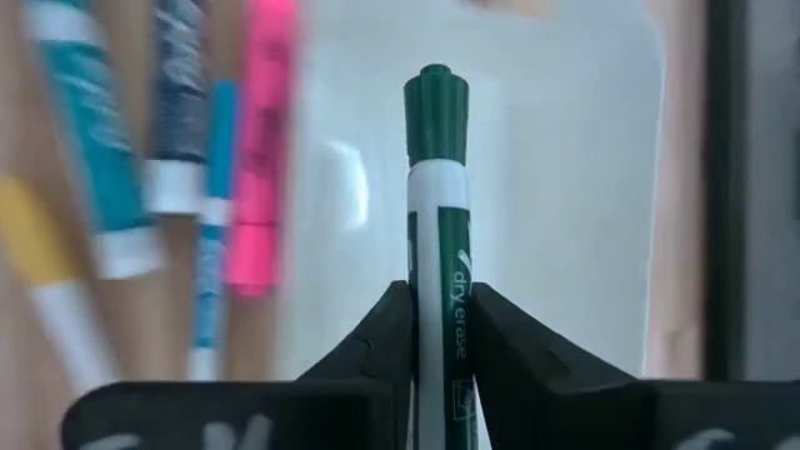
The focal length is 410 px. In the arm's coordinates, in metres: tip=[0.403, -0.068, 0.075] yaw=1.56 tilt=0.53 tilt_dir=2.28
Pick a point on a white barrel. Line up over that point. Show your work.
White barrel: pixel (438, 188)
Spot straight below the gripper: (351, 263)
Error right in the image ≈ -0.006 m, ignoring height (the point only appears right of the landing spot because of the viewpoint)
Error up in the image ≈ 0.028 m
Image right, in the arm's axes = (cos(yaw), sin(yaw)) = (cos(1.56), sin(1.56)) = (0.011, 1.000)
Image up, in the arm's axes = (-sin(yaw), cos(yaw)) = (-1.000, 0.011)
Move = error right × image right + error up × image up = -0.006 × (0.011, 1.000) + 0.028 × (-1.000, 0.011) = (-0.028, -0.006) m
Target = tip + move = (0.403, -0.068) + (-0.028, -0.006) = (0.375, -0.074) m
Distance to move = √((-0.028)² + (-0.006)²) = 0.029 m
Lined up before moving (within 0.02 m)? 0.029 ≥ 0.02, so no
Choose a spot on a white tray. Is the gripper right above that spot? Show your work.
White tray: pixel (574, 188)
Spot straight below the gripper: (351, 263)
Error right in the image ≈ 0.139 m
Error up in the image ≈ 0.039 m
Image right, in the arm's axes = (cos(yaw), sin(yaw)) = (cos(1.56), sin(1.56)) = (0.011, 1.000)
Image up, in the arm's axes = (-sin(yaw), cos(yaw)) = (-1.000, 0.011)
Move = error right × image right + error up × image up = 0.139 × (0.011, 1.000) + 0.039 × (-1.000, 0.011) = (-0.037, 0.139) m
Target = tip + move = (0.403, -0.068) + (-0.037, 0.139) = (0.366, 0.071) m
Distance to move = √((-0.037)² + 0.139²) = 0.144 m
Lined up (within 0.02 m)? 0.144 ≥ 0.02, so no
